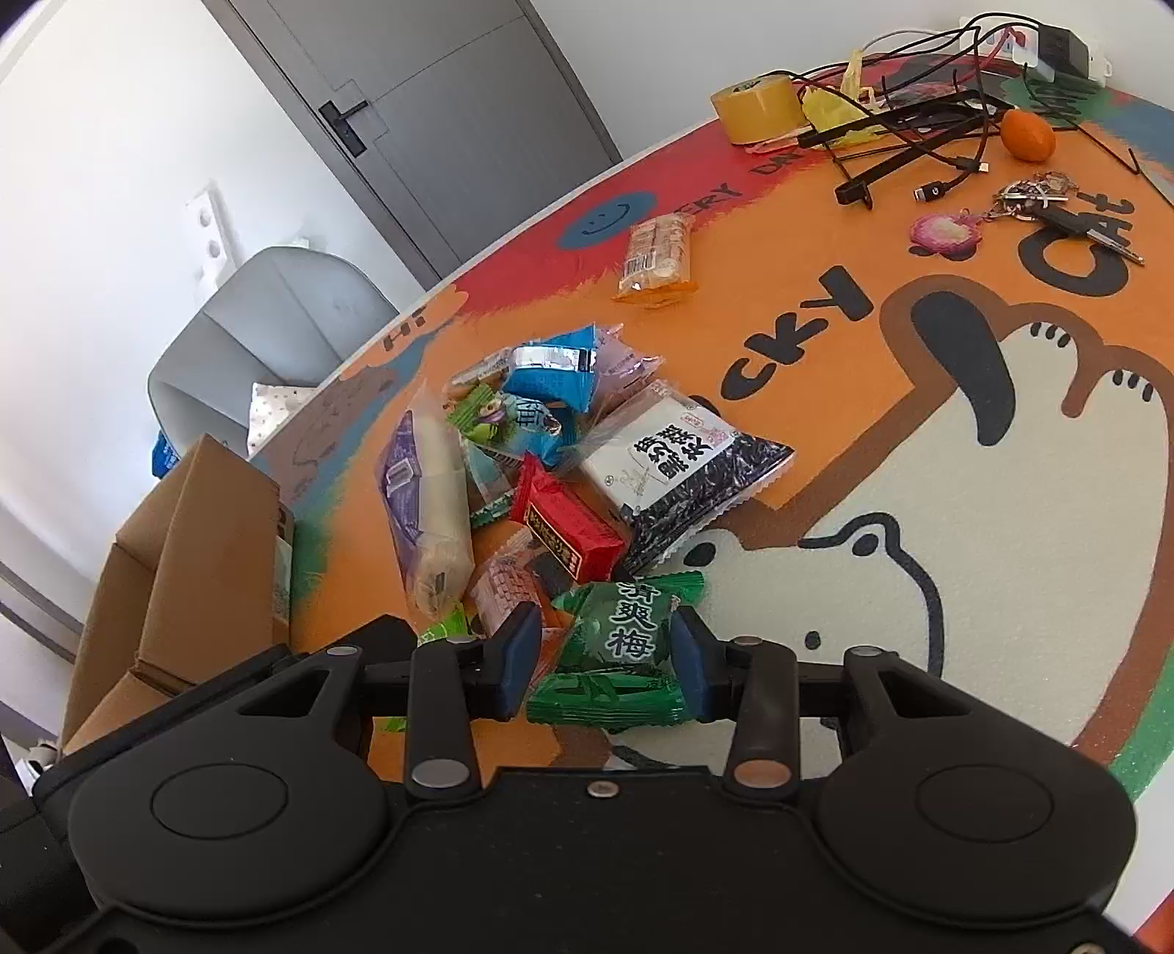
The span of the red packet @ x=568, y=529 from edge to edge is 2.4 cm.
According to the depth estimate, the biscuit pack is 30.5 cm from the camera.
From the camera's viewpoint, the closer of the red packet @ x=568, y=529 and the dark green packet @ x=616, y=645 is the dark green packet.
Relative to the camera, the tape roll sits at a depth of 38.6 cm.
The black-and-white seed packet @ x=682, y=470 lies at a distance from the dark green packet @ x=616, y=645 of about 6.4 cm.
